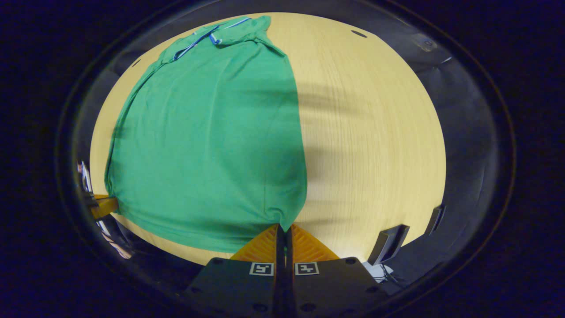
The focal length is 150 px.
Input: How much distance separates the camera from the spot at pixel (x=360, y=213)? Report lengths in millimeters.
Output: Roughly 139 millimeters.
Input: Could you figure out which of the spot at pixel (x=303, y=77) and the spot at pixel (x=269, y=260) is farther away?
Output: The spot at pixel (x=303, y=77) is the more distant one.
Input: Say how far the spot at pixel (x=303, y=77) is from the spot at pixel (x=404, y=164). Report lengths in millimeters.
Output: That's roughly 192 millimeters.
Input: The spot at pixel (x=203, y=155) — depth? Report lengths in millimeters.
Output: Estimated at 130 millimeters.
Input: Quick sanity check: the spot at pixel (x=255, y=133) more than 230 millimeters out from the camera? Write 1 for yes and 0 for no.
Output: 0
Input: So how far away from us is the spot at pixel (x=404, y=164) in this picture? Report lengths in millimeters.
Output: Maybe 146 millimeters.
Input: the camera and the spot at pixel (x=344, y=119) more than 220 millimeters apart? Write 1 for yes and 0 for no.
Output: 0
